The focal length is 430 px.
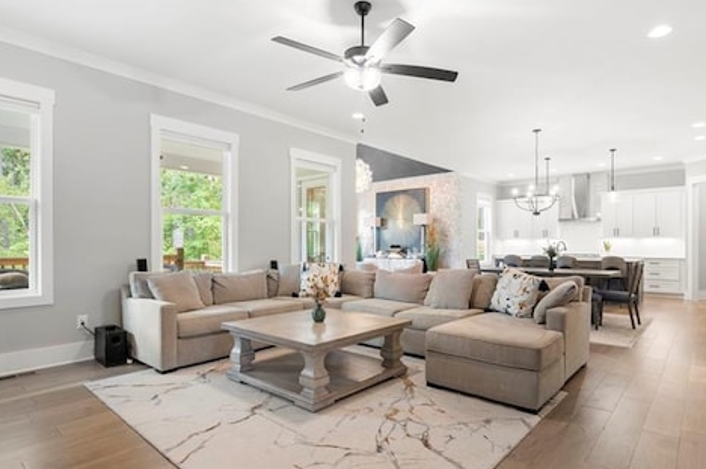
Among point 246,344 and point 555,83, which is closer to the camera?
point 246,344

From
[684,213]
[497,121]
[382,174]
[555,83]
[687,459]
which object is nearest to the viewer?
[687,459]

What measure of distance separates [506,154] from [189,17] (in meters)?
6.46

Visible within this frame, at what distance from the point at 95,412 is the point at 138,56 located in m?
3.15

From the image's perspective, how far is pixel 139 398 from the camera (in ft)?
10.2

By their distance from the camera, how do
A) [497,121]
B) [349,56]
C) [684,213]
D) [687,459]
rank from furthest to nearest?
[684,213]
[497,121]
[349,56]
[687,459]

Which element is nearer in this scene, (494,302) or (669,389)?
(669,389)

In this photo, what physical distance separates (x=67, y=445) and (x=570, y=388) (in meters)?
3.40

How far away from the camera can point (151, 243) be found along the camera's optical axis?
4595 millimetres

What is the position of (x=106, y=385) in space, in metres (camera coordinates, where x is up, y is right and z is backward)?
(-1.18, -1.93, -3.41)

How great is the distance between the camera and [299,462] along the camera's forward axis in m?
2.21

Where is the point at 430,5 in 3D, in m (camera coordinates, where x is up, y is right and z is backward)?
(1.68, 0.57, -3.08)

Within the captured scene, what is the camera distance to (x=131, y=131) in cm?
443

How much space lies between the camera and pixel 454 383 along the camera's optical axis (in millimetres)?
3160

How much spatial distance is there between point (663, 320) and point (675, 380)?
3.16 m

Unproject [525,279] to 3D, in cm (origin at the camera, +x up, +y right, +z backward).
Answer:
(-41, 158, -385)

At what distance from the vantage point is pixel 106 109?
4.26 meters

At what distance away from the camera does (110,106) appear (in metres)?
4.28

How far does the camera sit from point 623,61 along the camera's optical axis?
3.93 m

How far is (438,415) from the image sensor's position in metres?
2.77

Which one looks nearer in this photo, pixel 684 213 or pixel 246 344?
pixel 246 344

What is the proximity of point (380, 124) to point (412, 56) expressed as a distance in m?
2.37

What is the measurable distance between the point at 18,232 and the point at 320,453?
3432 mm
